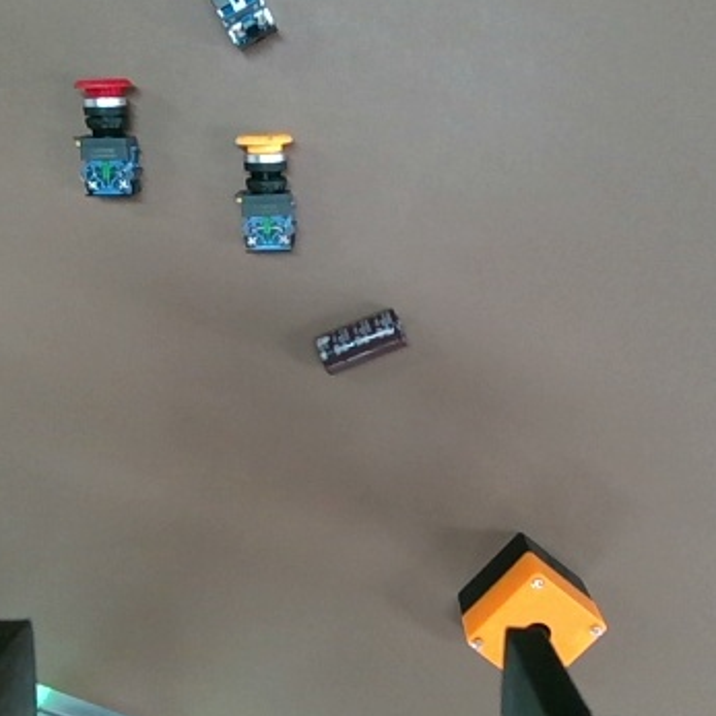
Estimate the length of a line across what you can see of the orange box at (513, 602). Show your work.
Physical span ≈ 9.3 cm
Opposite edges: (480, 569), (572, 661)
Apparent span = sqrt((572 - 480)^2 + (661 - 569)^2) = 130 px
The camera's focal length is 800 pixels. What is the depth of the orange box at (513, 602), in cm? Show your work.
Depth = focal length * physical span / apparent span = 800 * 9.3 / 130 = 57.2 cm
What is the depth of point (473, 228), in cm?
57.1
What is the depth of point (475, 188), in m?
0.56
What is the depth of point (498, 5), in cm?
53.1
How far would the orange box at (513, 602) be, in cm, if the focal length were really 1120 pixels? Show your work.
Depth = focal length * physical span / apparent span = 1120 * 9.3 / 130 = 80.1 cm
